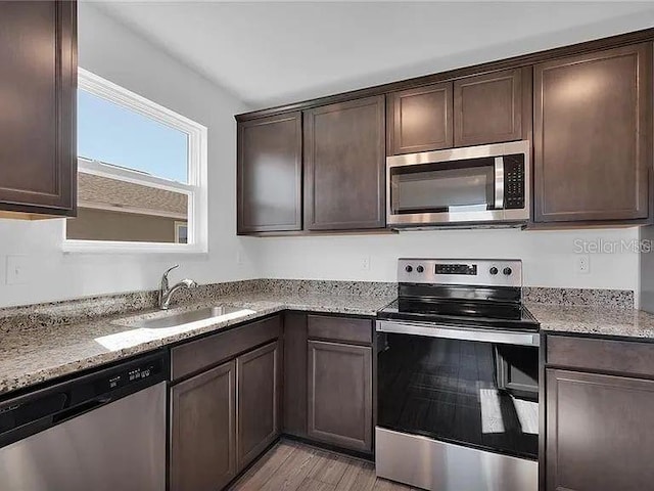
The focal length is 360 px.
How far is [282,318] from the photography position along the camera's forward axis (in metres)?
2.40

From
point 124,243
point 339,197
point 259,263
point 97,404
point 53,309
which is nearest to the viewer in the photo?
point 97,404

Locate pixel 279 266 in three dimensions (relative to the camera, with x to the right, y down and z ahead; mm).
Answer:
(-424, 187, 3180)

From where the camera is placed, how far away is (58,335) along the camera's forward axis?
150cm

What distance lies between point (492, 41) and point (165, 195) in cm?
229

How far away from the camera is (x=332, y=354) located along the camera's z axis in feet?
7.38

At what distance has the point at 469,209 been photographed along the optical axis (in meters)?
2.15

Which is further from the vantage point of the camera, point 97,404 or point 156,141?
point 156,141

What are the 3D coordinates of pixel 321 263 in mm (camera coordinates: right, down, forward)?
(-48, 152, 3025)

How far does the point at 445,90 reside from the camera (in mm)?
2252

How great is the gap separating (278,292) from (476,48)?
90.1 inches

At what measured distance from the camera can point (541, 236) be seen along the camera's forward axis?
238 centimetres

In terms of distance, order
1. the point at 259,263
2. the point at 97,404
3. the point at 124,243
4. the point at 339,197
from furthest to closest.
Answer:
the point at 259,263 → the point at 339,197 → the point at 124,243 → the point at 97,404

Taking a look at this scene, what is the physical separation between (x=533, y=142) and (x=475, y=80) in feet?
1.70

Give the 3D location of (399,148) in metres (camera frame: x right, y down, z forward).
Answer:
(0.48, -0.64, 2.38)

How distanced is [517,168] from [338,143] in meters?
1.17

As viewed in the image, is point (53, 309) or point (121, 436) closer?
point (121, 436)

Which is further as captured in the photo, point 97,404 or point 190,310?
point 190,310

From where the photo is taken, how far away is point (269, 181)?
2822 mm

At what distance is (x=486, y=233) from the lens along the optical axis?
8.22 feet

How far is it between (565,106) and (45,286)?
2835mm

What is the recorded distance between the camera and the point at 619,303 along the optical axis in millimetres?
2191

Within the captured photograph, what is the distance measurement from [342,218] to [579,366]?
1580 millimetres
